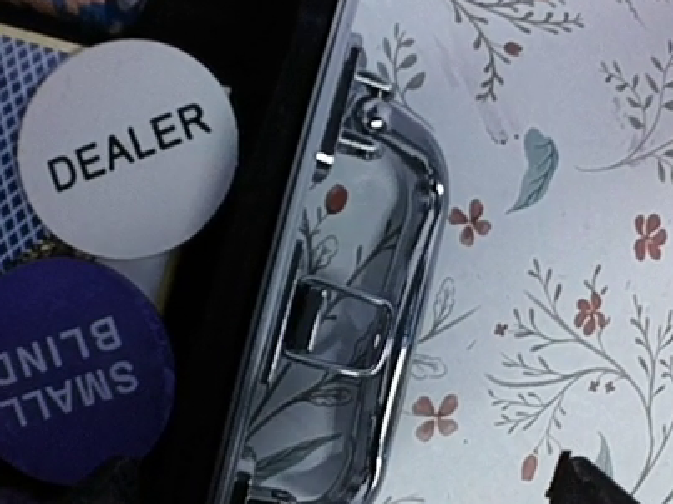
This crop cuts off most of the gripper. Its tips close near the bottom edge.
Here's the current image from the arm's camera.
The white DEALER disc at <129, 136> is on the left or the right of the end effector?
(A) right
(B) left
B
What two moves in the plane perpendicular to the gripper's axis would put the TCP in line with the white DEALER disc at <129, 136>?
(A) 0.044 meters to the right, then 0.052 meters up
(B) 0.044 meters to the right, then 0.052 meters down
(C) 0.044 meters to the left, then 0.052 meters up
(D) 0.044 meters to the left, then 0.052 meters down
C
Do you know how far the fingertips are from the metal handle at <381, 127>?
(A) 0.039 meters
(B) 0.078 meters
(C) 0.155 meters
B
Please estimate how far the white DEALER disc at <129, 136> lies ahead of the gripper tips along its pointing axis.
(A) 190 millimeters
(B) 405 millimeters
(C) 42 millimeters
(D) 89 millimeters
C
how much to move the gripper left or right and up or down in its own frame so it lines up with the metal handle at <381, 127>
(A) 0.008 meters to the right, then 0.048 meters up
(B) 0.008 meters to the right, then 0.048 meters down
A
